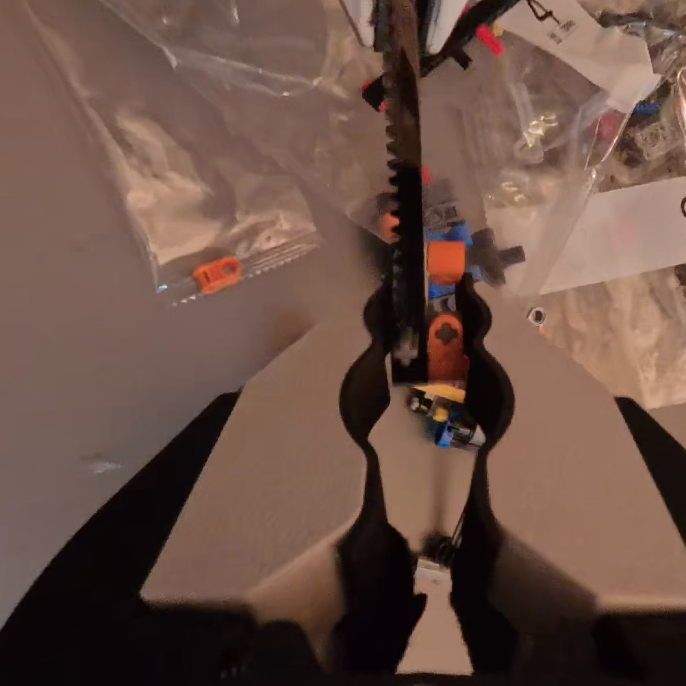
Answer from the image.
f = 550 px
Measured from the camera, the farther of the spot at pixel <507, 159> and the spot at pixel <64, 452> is the spot at pixel <507, 159>.
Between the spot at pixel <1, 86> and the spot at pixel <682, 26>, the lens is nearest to the spot at pixel <1, 86>.
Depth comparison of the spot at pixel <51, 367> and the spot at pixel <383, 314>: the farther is the spot at pixel <51, 367>.
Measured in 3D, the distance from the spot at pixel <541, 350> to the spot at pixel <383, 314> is 4 centimetres.
